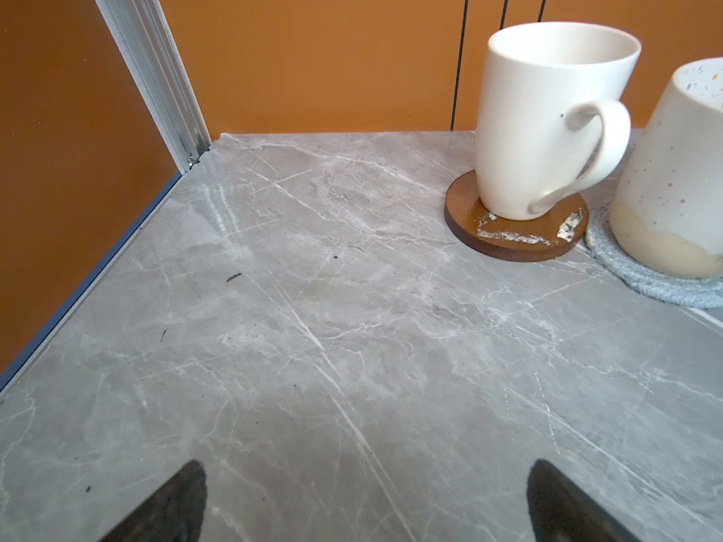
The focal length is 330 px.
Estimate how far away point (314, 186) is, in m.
0.329
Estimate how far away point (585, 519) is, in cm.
7.1
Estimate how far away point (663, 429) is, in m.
0.165
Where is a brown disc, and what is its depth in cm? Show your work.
Position in the image: (533, 240)
Edge pixels: (445, 205), (581, 235)
Apparent size = sqrt((581 - 445)**2 + (235 - 205)**2) = 139 px
Real size ~ 10.2 cm
Depth = focal length * real size / apparent size = 330 * 10.2 / 139 = 24.2 cm
